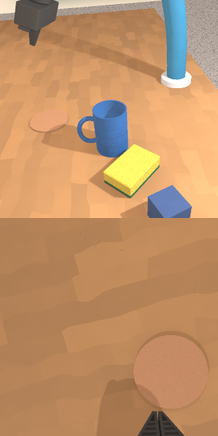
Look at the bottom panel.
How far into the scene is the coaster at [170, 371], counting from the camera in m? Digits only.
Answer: 0.348
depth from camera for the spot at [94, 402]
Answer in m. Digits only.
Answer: 0.368
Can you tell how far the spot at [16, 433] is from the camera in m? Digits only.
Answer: 0.387
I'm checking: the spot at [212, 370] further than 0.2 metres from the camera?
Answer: Yes.
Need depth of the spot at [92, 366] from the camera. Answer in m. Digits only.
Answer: 0.373
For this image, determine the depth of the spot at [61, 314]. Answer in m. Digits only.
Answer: 0.388
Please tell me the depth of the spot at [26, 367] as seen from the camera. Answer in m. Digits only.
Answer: 0.392
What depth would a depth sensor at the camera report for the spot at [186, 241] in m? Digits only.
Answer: 0.363
